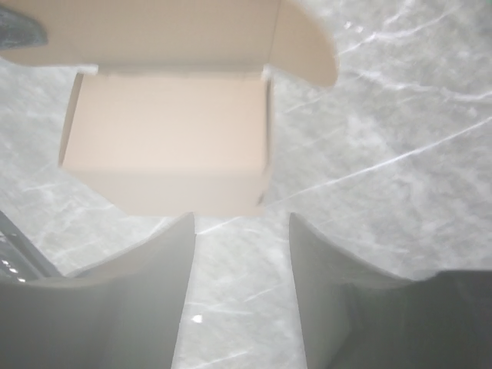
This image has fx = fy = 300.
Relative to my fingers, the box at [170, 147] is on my left.
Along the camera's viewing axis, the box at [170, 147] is sixteen centimetres out.
